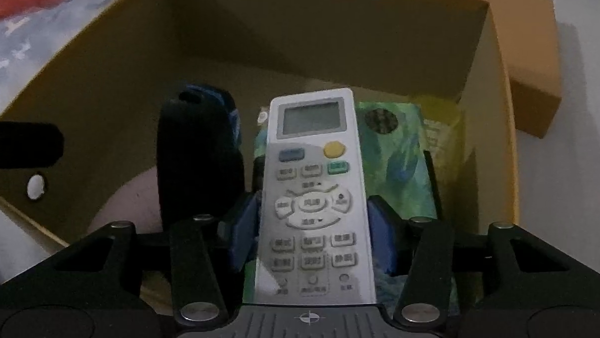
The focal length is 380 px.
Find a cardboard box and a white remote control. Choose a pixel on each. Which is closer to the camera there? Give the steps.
Cardboard box: pixel (524, 15), depth ≈ 37.6 cm
White remote control: pixel (313, 254), depth ≈ 11.5 cm
Compare the depths: 11.5 < 37.6
Closer: white remote control
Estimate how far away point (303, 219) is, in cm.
12.5
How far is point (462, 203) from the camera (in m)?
0.217
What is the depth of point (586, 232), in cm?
22.2
